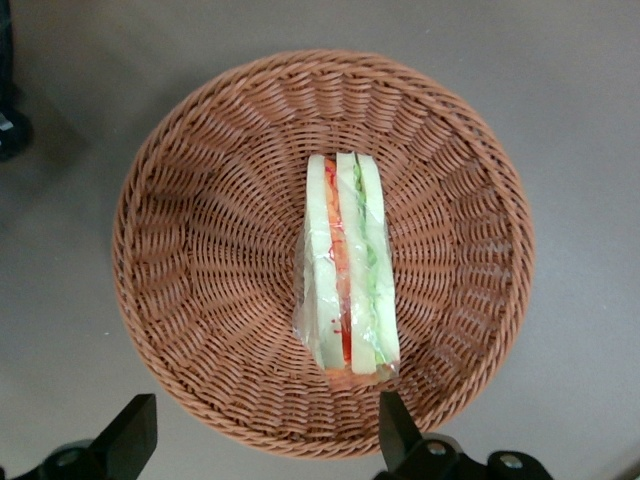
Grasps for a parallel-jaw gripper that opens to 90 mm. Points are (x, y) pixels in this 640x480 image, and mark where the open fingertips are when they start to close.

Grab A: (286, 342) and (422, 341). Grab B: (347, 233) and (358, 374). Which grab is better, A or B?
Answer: A

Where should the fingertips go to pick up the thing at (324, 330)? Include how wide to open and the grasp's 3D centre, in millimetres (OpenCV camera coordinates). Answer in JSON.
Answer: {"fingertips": [[283, 262], [416, 260]], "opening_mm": 80, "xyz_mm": [16, 10, 234]}

